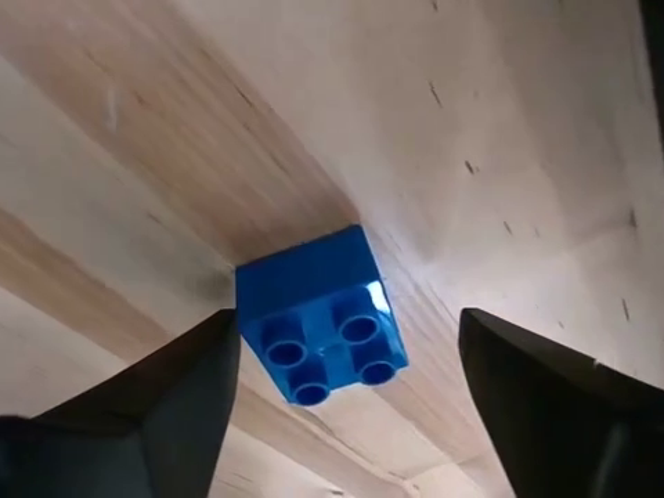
### Say the depth of the small blue cube at [323, 317].
[1] 16.1 centimetres
[2] 5.4 centimetres
[3] 9.3 centimetres
[4] 3.1 centimetres
[3] 9.3 centimetres

### Need to know if point [316, 436] is further from the camera than point [10, 262].
[1] Yes
[2] No
[1] Yes

### How far does point [317, 328] lie from the point of view of this shot?
[1] 20.0 centimetres
[2] 9.4 centimetres
[2] 9.4 centimetres

### How far is point [83, 260] from me, looking through this camera?
[1] 17.8 centimetres
[2] 59.3 centimetres
[3] 9.8 centimetres
[4] 32.5 centimetres
[3] 9.8 centimetres

### What's the camera depth reading for point [663, 282]?
[1] 3.2 centimetres
[2] 13.7 centimetres
[3] 6.6 centimetres
[4] 1.6 centimetres
[2] 13.7 centimetres

### Quick one: depth of point [317, 371]?
[1] 3.8 centimetres
[2] 6.2 centimetres
[3] 10.0 centimetres
[4] 16.2 centimetres
[3] 10.0 centimetres

### Tell me the distance from the viewpoint to point [663, 94].
[1] 1.6 centimetres
[2] 2.9 centimetres
[3] 5.3 centimetres
[4] 9.6 centimetres
[4] 9.6 centimetres

### How far is point [83, 260] to the small blue cube at [323, 317]?
[1] 5.5 centimetres
[2] 8.4 centimetres
[1] 5.5 centimetres

